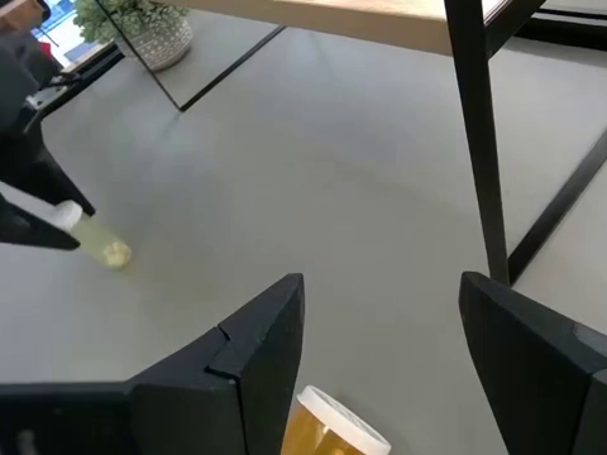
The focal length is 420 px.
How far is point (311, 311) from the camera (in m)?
0.256
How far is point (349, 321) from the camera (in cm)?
24.2
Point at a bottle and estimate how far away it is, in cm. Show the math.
Location: (104, 245)
Edges: (55, 207), (125, 263)
Span in pixels = √((125 − 55)² + (263 − 207)²) = 90 px
Real span ≈ 7.0 cm
Distance from the camera = focal length × real span ÷ span in pixels = 420 × 7.0 ÷ 90 = 32.7 cm
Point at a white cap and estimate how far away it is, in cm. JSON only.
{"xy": [345, 424], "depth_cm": 17.1}
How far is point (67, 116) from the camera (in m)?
0.577
